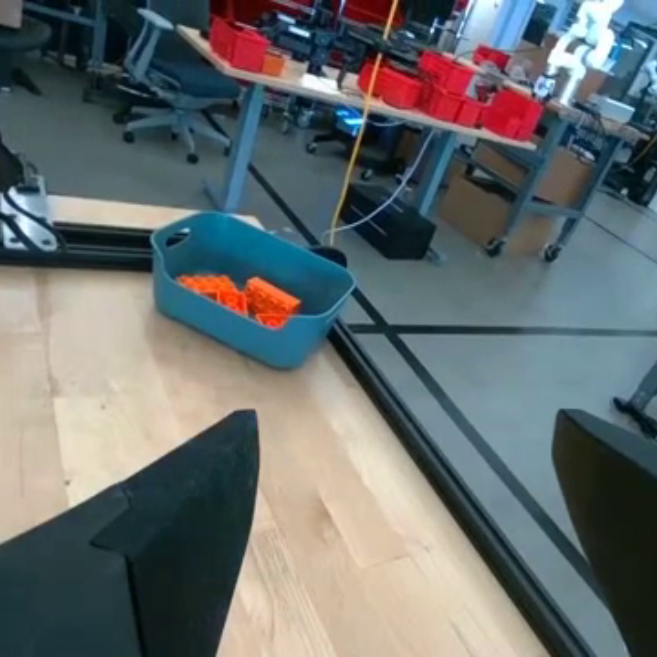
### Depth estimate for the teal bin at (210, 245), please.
0.691m from the camera.

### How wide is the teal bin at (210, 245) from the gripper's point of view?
Approximately 0.204m.

